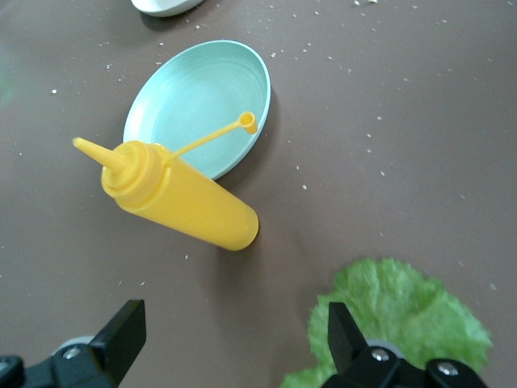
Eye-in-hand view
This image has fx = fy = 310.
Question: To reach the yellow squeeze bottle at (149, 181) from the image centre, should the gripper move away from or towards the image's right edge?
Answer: Away from

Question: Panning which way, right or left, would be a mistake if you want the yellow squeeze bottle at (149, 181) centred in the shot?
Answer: Right

